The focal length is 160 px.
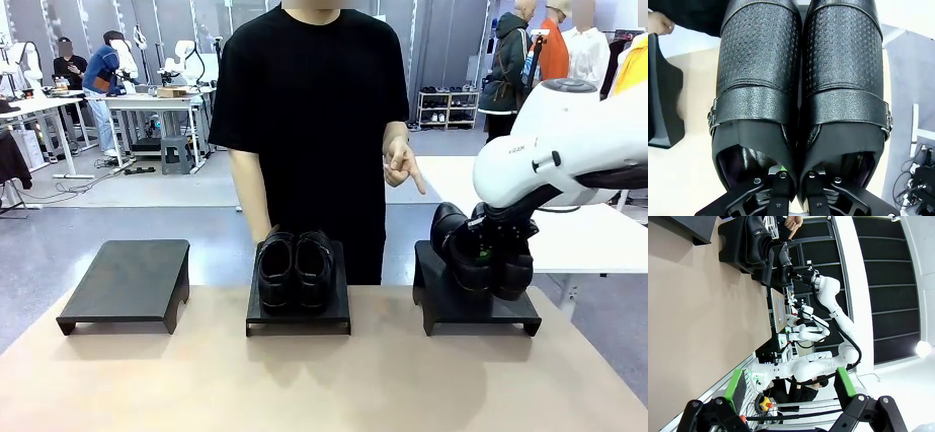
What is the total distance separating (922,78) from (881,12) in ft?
4.165

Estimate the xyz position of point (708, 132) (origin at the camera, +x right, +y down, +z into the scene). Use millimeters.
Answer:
(-188, 46, 331)

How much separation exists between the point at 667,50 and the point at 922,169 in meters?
1.726

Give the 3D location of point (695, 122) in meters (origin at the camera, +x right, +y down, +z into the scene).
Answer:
(-0.222, 0.025, 0.331)

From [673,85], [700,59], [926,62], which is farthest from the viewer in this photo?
[926,62]

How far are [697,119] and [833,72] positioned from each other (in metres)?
0.333

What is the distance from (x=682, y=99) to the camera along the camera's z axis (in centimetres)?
33.0

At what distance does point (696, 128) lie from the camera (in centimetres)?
33.2

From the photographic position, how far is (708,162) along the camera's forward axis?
334 mm

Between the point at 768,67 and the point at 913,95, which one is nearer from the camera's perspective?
the point at 768,67

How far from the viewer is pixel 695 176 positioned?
1.108ft

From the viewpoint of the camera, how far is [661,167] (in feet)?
1.120

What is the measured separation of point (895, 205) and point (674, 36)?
1.912 metres

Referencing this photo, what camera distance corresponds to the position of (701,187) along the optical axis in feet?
1.111

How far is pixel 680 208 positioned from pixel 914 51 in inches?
71.51

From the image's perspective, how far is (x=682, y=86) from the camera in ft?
1.078

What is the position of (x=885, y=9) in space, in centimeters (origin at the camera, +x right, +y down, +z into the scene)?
(22.4, -24.3, 28.8)

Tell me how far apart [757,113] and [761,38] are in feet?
0.184

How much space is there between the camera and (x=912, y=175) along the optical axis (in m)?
1.105

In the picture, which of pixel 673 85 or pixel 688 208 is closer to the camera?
pixel 673 85

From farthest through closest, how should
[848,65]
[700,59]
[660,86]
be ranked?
[700,59] → [660,86] → [848,65]

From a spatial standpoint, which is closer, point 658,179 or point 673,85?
point 673,85

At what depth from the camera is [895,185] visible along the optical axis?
3.777 feet
